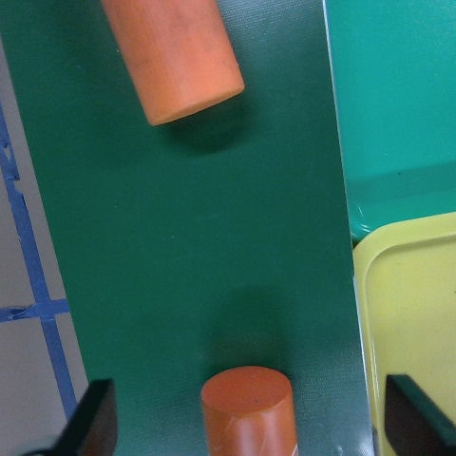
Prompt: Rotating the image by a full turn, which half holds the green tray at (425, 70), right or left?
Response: right

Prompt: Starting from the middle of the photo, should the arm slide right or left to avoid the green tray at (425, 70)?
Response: left

